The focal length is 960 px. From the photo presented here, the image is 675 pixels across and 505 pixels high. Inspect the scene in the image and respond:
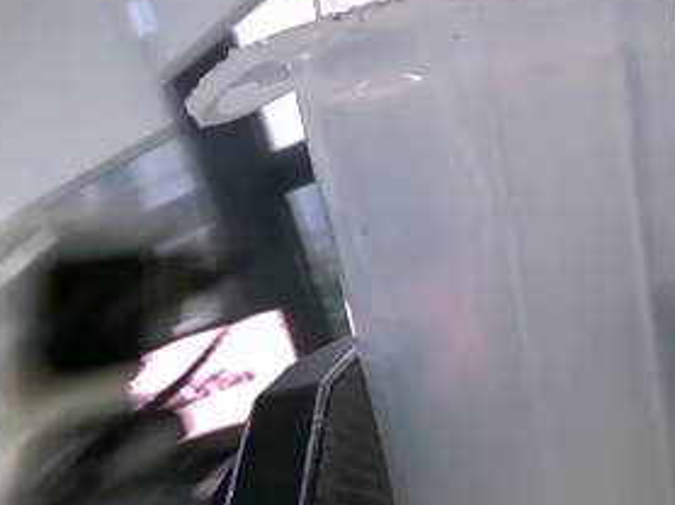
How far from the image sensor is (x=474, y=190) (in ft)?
0.27

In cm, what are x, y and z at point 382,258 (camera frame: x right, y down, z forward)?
(0.4, 0.1, 8.5)

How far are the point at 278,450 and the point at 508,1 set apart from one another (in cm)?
4.1

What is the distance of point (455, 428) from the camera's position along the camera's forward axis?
8.8 centimetres

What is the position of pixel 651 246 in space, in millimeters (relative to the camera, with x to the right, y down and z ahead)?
(27, -1, 81)

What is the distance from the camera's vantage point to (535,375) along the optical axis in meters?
0.08

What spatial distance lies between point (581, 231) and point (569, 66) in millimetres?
14

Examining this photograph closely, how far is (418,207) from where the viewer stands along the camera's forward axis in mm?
83

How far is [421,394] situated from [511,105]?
0.090 ft

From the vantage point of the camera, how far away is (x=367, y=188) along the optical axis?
3.28 inches

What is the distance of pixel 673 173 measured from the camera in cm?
8.2

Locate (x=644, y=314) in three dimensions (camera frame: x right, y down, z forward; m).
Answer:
(0.027, 0.005, 0.082)

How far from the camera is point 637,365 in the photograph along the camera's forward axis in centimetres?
8.3

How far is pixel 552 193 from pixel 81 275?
0.21 m

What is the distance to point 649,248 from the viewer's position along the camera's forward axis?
8.1cm

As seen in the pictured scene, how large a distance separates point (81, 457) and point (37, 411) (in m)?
0.02

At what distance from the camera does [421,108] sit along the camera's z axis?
0.08 m
